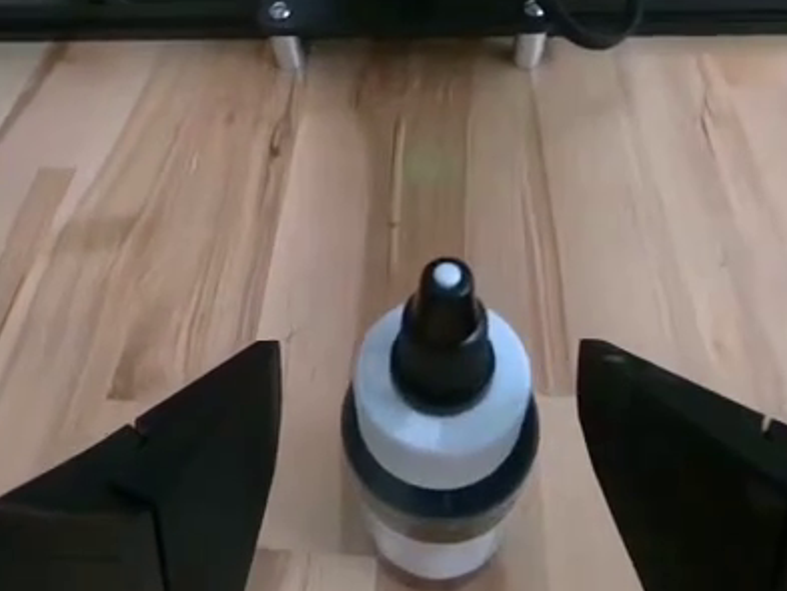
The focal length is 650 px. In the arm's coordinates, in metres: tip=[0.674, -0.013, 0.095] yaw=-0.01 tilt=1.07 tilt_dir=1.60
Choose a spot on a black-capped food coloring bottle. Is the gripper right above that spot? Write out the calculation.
Black-capped food coloring bottle: pixel (437, 409)
Where the gripper would land: (440, 526)
Error right in the picture: about -0.001 m
Error up in the picture: about -0.014 m (measured in the arm's xy plane; from this camera angle, the point appears above the landing spot)
Picture right, in the arm's axes = (cos(yaw), sin(yaw)) = (cos(-0.01), sin(-0.01)) = (1.000, -0.010)
Picture up, in the arm's axes = (-sin(yaw), cos(yaw)) = (0.010, 1.000)
Move = error right * picture right + error up * picture up = -0.001 * (1.000, -0.010) + (-0.014) * (0.010, 1.000) = (-0.001, -0.014) m
Goal = tip + move = (0.674, -0.013) + (-0.001, -0.014) = (0.673, -0.027) m
Length of the move = sqrt((-0.001)^2 + (-0.014)^2) = 0.014 m
Lined up (within 0.02 m)? 0.014 < 0.02, so yes
